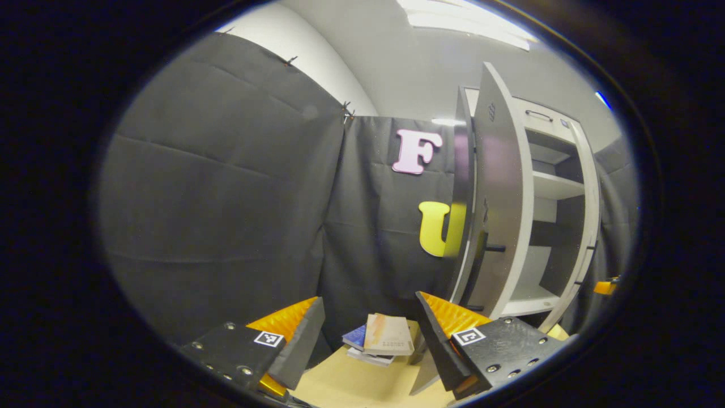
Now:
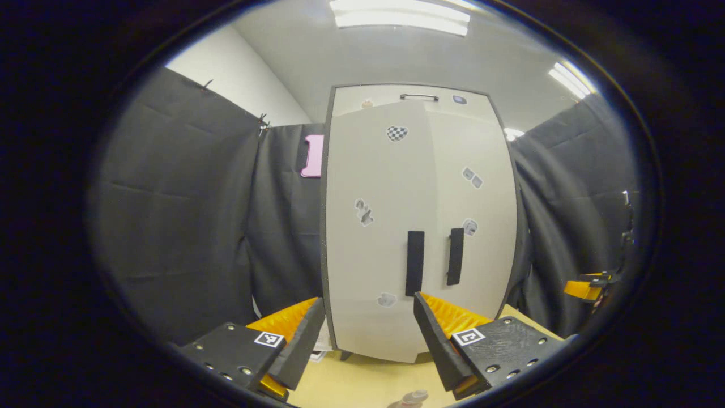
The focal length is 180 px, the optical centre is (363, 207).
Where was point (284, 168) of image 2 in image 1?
[374, 159]
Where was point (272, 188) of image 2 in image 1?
[360, 179]
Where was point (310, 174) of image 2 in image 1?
[403, 169]
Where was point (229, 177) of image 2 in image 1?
[314, 159]
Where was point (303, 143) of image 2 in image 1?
[395, 136]
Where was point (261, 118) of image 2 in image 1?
[345, 105]
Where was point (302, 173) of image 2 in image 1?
[394, 167]
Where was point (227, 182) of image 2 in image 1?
[312, 165]
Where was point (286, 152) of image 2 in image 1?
[376, 143]
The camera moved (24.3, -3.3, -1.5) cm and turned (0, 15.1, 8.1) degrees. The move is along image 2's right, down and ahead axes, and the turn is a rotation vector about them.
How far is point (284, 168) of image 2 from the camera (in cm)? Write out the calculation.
Match in image 1: (374, 159)
Lens distortion: too large to triangulate
Depth ≈ 103.2 cm
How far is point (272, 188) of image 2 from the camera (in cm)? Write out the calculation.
Match in image 1: (360, 179)
Lens distortion: too large to triangulate
Depth ≈ 98.9 cm
